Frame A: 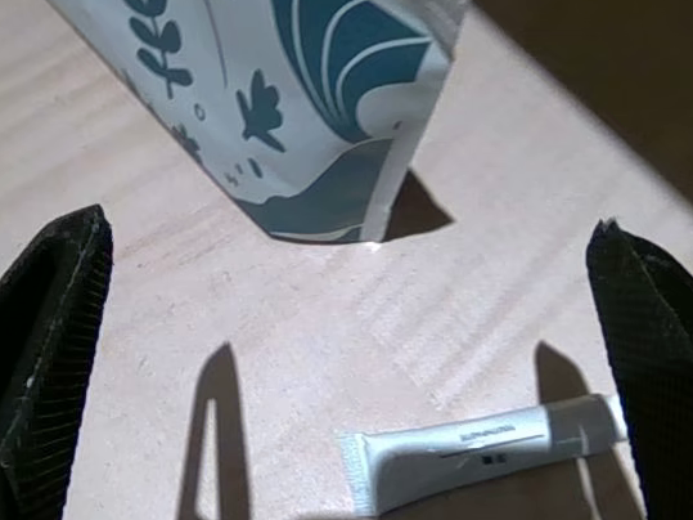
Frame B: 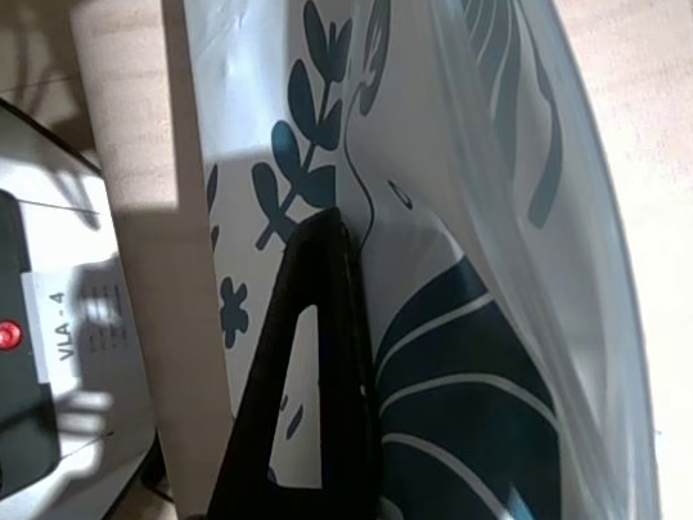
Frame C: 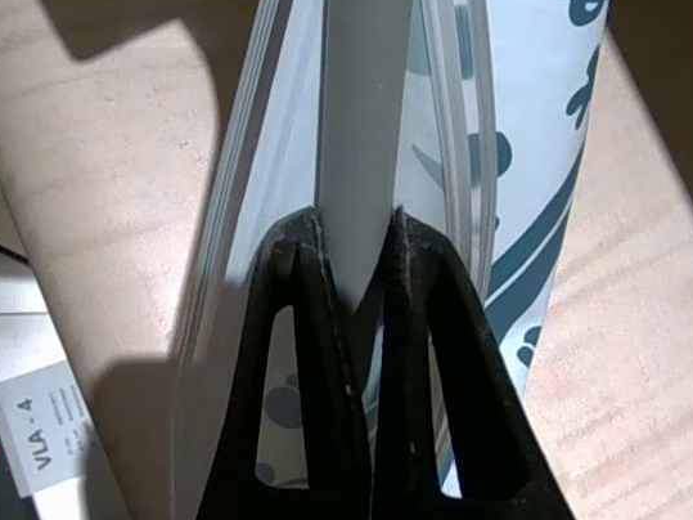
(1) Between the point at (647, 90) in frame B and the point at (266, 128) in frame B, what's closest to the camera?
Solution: the point at (266, 128) in frame B
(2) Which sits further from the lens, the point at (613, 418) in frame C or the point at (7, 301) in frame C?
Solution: It would be the point at (7, 301) in frame C.
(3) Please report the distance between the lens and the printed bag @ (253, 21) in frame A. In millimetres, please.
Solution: Approximately 162 mm.
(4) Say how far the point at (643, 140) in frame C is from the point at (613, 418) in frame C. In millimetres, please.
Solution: Approximately 96 mm.
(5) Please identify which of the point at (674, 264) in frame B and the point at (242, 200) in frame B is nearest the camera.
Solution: The point at (242, 200) in frame B sits closer.
